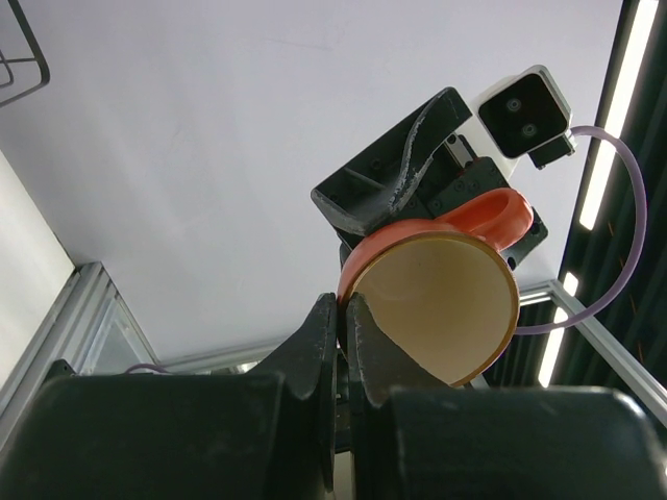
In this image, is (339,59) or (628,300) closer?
(339,59)

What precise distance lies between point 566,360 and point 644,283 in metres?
0.837

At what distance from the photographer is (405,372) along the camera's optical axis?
0.261ft

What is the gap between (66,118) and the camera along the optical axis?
57.7cm

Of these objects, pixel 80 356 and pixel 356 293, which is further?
pixel 80 356

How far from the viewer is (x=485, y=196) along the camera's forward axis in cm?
15.4

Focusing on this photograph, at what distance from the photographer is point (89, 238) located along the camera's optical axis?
688mm

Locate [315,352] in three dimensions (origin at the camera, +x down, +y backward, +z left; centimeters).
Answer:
(2.2, -8.9, 0.5)

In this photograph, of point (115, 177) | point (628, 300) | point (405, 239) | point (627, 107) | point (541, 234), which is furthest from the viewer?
point (628, 300)

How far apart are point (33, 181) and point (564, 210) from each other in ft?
3.088

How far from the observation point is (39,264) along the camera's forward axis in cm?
56.8

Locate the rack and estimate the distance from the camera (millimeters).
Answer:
[21,63], 528 millimeters

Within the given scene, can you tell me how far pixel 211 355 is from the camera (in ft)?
2.890

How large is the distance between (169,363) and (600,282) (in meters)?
2.449

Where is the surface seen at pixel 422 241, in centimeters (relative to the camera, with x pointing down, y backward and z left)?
(-0.3, -13.4, -2.8)

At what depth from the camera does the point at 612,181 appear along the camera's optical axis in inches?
84.68

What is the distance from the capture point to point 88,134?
0.595 meters

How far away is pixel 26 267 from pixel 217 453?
0.654m
